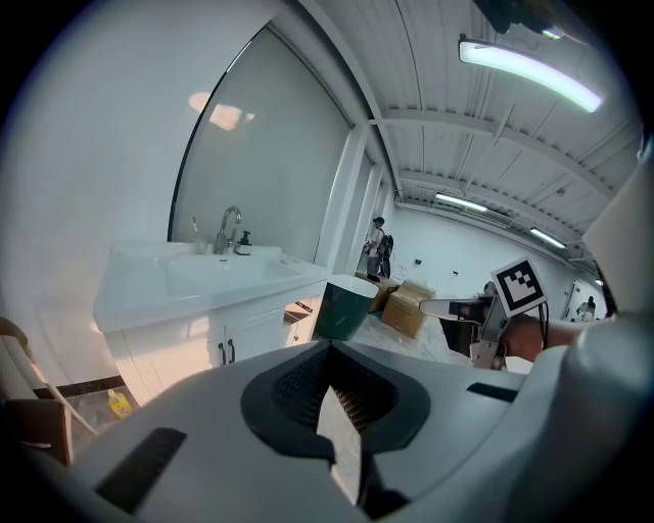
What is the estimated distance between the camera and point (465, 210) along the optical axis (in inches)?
136.62

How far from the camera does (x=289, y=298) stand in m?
0.696

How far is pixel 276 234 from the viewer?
130.7 centimetres

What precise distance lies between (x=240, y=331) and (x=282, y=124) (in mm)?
1434

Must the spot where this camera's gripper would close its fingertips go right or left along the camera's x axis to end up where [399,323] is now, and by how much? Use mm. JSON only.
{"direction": "right", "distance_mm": 1022}

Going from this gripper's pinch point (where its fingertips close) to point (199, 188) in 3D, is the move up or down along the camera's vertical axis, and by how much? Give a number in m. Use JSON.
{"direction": "up", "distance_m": 0.467}

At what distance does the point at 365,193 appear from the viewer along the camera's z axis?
2771mm

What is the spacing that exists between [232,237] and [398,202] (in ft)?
15.798

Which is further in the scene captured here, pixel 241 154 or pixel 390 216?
pixel 390 216

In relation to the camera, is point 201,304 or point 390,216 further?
point 390,216

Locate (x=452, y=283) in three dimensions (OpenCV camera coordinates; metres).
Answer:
(3.785, 0.672, 3.926)

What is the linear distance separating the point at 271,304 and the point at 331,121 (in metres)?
2.012

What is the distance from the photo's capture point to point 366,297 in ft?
4.202

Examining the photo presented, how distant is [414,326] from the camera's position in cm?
189.1

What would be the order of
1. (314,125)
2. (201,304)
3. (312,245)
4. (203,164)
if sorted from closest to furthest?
(201,304)
(203,164)
(314,125)
(312,245)

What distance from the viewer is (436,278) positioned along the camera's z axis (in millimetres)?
4116

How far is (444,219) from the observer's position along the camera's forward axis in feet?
13.033

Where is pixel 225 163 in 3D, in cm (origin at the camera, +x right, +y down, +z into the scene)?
(-62.7, -59.9, 74.8)

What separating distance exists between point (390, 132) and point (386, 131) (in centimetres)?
26.0

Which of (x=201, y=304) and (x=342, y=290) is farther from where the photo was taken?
(x=342, y=290)

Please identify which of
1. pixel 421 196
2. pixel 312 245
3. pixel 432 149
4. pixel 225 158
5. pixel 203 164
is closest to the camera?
pixel 203 164

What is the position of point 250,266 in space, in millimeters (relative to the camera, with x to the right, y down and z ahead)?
(-461, 28, 866)

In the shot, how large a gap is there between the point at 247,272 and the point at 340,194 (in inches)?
59.40

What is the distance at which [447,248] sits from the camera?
3969 millimetres

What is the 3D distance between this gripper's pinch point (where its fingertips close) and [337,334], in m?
1.523

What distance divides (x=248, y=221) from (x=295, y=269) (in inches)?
20.88

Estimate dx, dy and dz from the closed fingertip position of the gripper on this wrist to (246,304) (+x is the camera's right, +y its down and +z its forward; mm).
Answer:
(-286, 96, 374)
